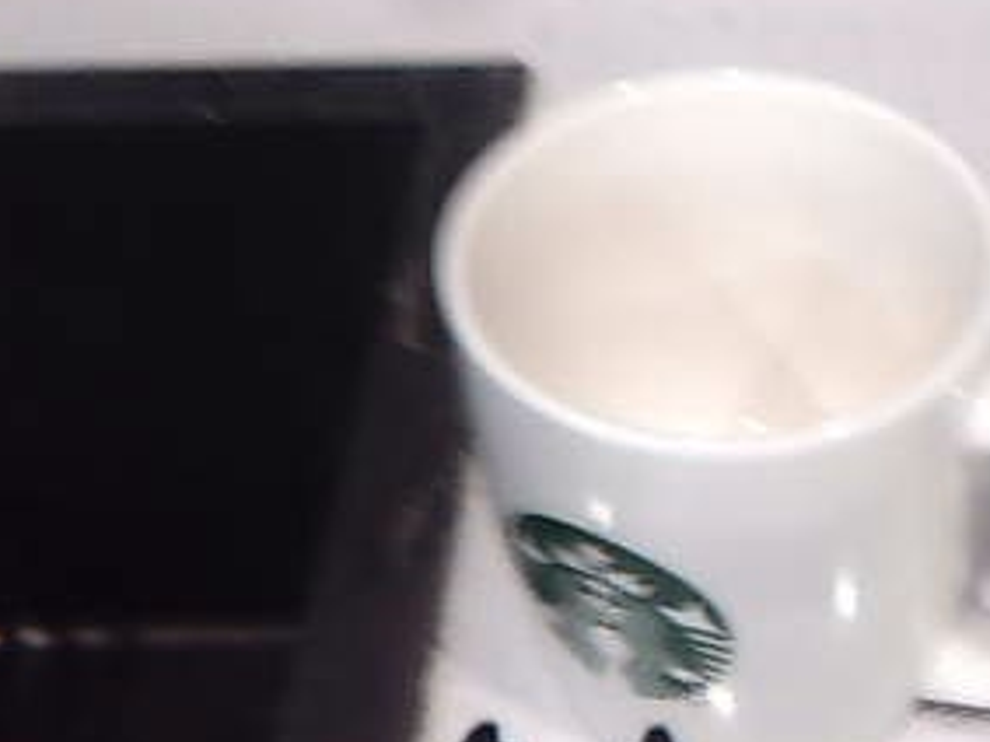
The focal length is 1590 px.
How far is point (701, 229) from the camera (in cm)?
28.4
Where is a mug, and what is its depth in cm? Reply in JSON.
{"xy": [722, 281], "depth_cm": 28.9}
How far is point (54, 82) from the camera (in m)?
0.43
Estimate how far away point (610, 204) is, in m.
0.27
